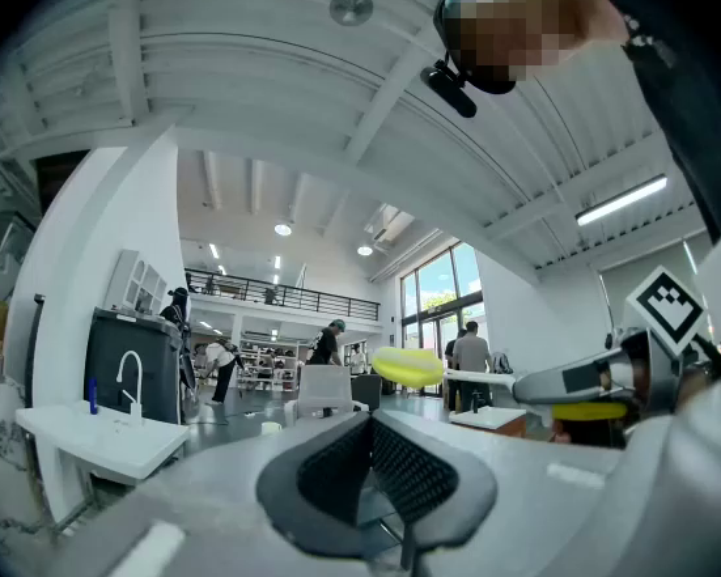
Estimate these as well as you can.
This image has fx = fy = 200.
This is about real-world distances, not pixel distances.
**Could you work out the distance between the spot at pixel x=230, y=436 and the spot at pixel x=272, y=280? No need to be exact. Spell it out.**
Five hundred seventy-six centimetres.

**Compare the depth of the spot at pixel x=230, y=436 and the spot at pixel x=272, y=280; which is closer to the camera?**
The spot at pixel x=230, y=436.

**How far is the spot at pixel x=342, y=234 from me, looking through this camera? No need to be exact. Spell it out.**
Seven hundred twenty-five centimetres.

**What's the 3D distance the spot at pixel x=342, y=234 to the spot at pixel x=458, y=145? No need to be exact. Spell it out.**
Six hundred ten centimetres.

**Which is further into the scene, the spot at pixel x=473, y=276 or the spot at pixel x=458, y=145?**
The spot at pixel x=473, y=276.

